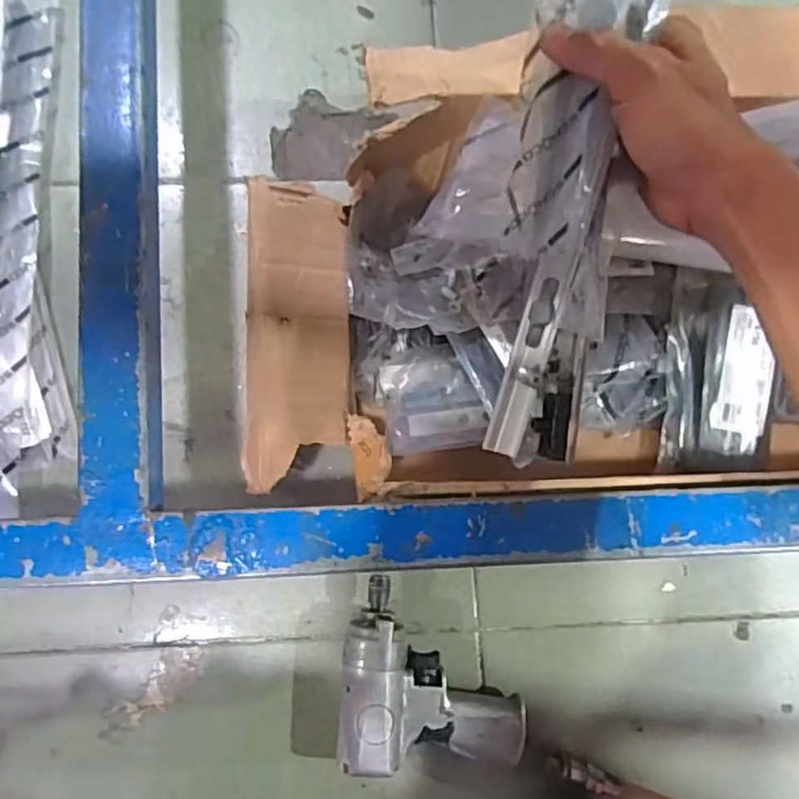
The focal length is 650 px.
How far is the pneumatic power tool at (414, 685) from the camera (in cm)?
50.7
